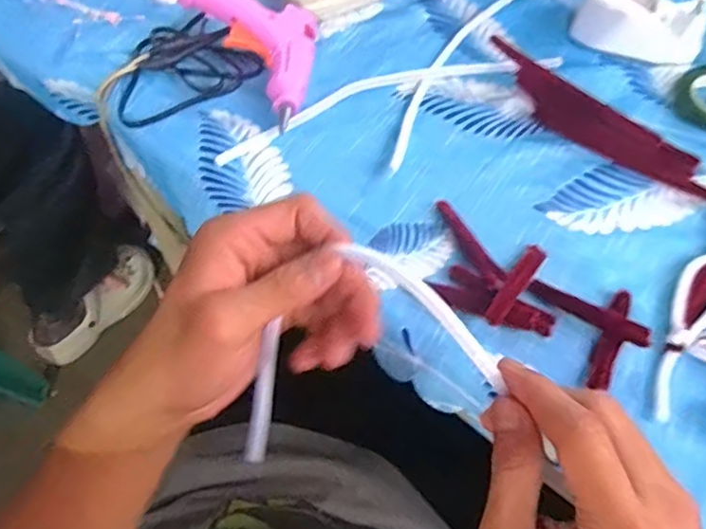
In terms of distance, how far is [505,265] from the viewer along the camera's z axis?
1.272 feet

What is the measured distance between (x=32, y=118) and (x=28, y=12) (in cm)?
30.5

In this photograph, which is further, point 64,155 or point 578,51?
point 64,155

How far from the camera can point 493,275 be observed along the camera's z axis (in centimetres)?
38.3

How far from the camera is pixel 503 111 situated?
46.6 centimetres

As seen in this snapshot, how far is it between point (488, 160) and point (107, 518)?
0.339 m

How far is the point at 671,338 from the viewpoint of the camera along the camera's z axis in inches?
14.32

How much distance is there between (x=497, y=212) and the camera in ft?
1.362

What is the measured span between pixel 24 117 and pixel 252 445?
626 mm

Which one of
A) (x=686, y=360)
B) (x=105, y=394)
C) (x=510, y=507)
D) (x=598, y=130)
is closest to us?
(x=510, y=507)

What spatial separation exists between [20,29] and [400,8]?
0.323 metres

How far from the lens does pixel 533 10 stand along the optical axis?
524 mm

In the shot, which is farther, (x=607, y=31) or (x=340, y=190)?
(x=607, y=31)

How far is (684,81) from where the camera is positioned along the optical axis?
48.3 centimetres

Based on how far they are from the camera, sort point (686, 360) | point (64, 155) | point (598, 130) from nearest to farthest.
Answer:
point (686, 360) → point (598, 130) → point (64, 155)

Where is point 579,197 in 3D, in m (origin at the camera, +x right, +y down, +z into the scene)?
(0.161, -0.048, 0.427)

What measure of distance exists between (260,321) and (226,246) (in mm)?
40

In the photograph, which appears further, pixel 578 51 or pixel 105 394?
pixel 578 51

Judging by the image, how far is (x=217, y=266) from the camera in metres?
0.276

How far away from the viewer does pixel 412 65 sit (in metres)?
0.488

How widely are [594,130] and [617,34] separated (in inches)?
3.87

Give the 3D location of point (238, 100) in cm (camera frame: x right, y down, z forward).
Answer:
(-8.7, -12.5, 45.4)

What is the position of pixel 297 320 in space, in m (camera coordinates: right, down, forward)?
(-0.030, 0.031, 0.325)
